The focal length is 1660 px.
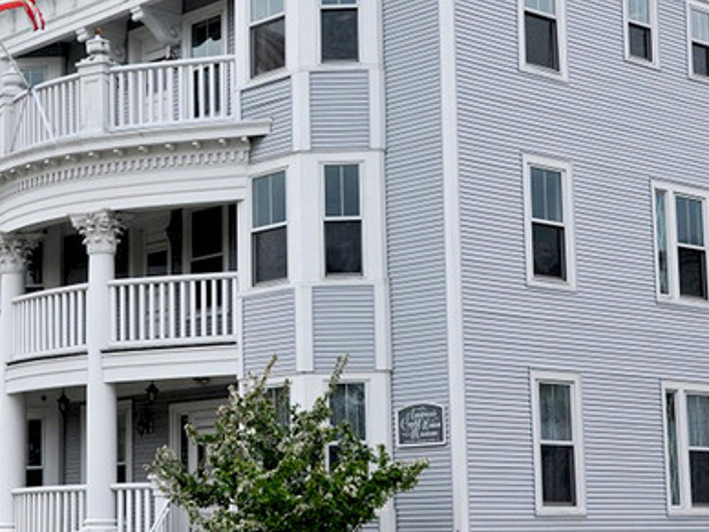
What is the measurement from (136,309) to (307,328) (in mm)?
3147

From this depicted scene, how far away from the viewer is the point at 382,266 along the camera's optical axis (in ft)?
81.1

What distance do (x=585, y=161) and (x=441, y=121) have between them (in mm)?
3138

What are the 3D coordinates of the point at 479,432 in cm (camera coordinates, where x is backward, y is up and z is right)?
(-2382, -236, 177)

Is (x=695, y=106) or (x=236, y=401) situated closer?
(x=236, y=401)

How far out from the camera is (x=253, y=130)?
25.3 metres

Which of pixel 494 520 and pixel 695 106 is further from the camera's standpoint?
pixel 695 106

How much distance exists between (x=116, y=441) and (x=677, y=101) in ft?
35.7

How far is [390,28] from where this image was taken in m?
25.2

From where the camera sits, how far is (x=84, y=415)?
29.8 metres

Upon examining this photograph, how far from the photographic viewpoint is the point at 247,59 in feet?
85.1

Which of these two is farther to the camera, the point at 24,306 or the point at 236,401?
the point at 24,306

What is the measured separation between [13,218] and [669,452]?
11.4 m

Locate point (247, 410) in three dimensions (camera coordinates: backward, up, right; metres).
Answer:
(-22.18, -1.92, -1.43)

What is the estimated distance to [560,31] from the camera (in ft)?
85.9

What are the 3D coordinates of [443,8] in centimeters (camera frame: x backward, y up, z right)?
(-2439, 378, 130)

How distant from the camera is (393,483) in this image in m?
21.7

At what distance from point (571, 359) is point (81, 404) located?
930 cm

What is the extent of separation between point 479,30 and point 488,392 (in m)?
5.39

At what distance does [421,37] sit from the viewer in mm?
24729

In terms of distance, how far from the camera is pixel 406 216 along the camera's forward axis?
80.8 ft
